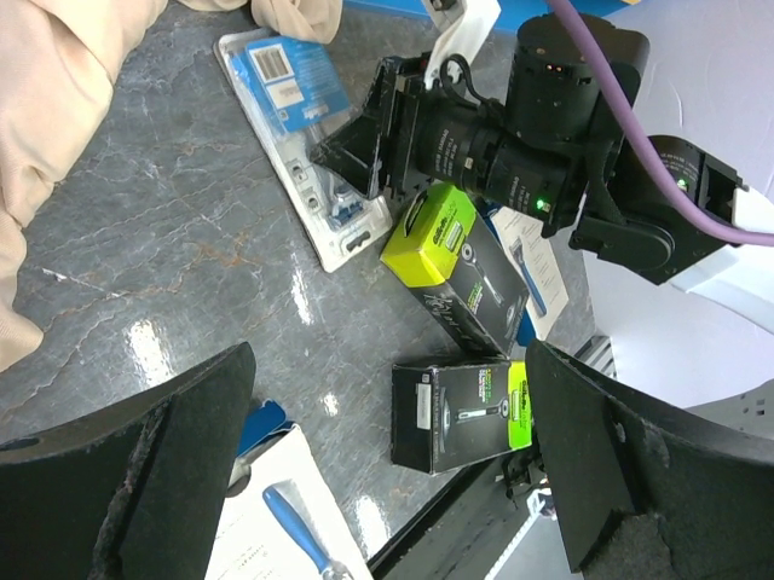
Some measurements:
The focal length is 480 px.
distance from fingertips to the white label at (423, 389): 29.8 cm
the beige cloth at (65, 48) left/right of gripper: left
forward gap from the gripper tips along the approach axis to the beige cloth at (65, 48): 17.7 cm
